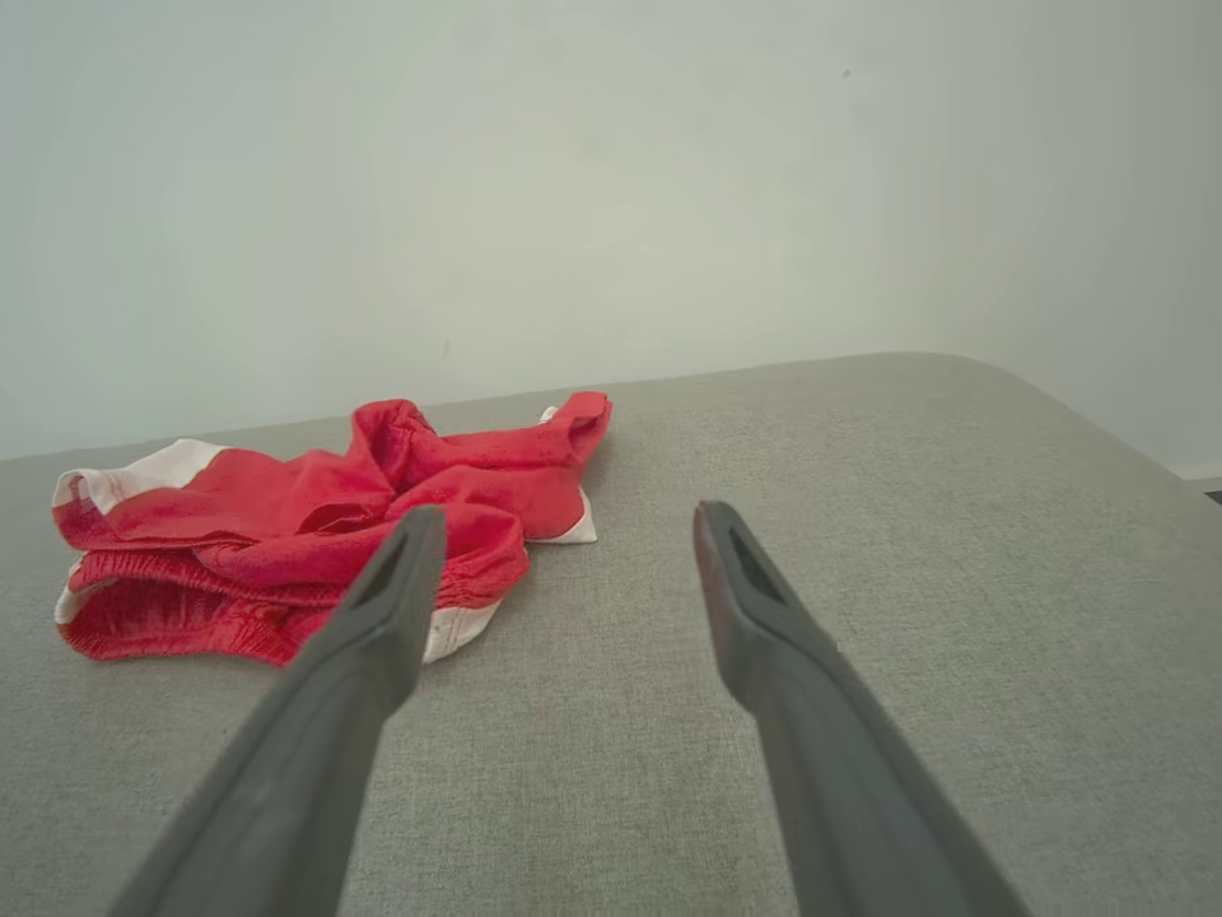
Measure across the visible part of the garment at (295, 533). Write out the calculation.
Actual size ≈ 22.9 cm
Edge pixels: (66, 541), (573, 525)
Apparent size = √((573 − 66)² + (541 − 525)²) = 507 px
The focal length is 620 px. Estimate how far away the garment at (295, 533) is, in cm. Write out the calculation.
Distance = focal length × actual size ÷ apparent size = 620 × 22.9 ÷ 507 = 28.0 cm
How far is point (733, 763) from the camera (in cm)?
21.7
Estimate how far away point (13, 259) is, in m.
0.592
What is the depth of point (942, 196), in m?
0.578
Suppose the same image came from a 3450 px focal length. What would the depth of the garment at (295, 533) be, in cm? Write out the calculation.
Distance = focal length × actual size ÷ apparent size = 3450 × 22.9 ÷ 507 = 155.8 cm
